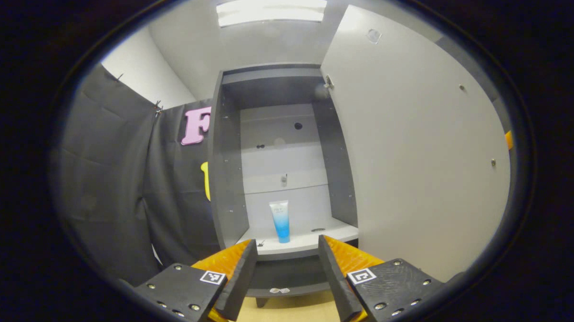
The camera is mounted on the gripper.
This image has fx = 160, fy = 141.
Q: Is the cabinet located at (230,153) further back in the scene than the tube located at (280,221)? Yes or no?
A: yes
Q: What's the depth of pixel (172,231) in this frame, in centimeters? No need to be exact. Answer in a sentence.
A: Measured from the camera, pixel (172,231) is 74 centimeters away.
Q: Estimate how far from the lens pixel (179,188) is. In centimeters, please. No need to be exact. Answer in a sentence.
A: Seen from the camera, pixel (179,188) lies at a depth of 83 centimeters.
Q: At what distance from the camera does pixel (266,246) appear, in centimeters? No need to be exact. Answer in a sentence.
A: Pixel (266,246) appears at a camera distance of 35 centimeters.
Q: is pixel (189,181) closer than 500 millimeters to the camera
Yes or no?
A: no
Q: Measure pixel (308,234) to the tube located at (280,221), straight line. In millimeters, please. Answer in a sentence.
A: In the real scene, pixel (308,234) and the tube located at (280,221) are separated by 120 millimeters, point to point.
